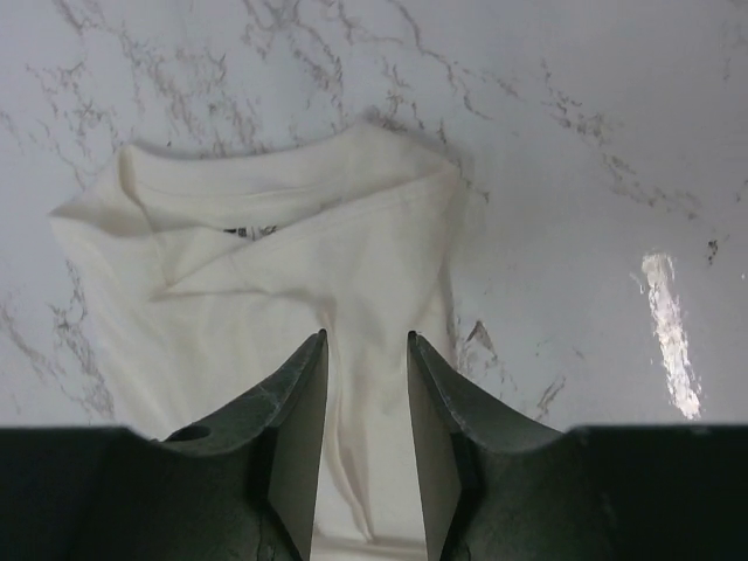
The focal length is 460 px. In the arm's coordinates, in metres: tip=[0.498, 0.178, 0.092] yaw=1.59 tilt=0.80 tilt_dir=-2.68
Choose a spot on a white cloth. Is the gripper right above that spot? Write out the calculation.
White cloth: at (201, 309)
Going straight down, the gripper lands at: (430, 301)
Offset right in the picture ≈ -0.141 m
Offset up in the picture ≈ -0.015 m
Picture right, in the arm's axes = (cos(yaw), sin(yaw)) = (cos(1.59), sin(1.59)) = (-0.019, 1.000)
Picture up, in the arm's axes = (-sin(yaw), cos(yaw)) = (-1.000, -0.019)
Move = offset right · picture right + offset up · picture up = -0.141 · (-0.019, 1.000) + (-0.015) · (-1.000, -0.019) = (0.018, -0.141) m
Goal = tip + move = (0.498, 0.178) + (0.018, -0.141) = (0.516, 0.037) m
Distance to move = √(0.018² + (-0.141)²) = 0.142 m
Lined up (within 0.02 m)? 0.142 ≥ 0.02, so no
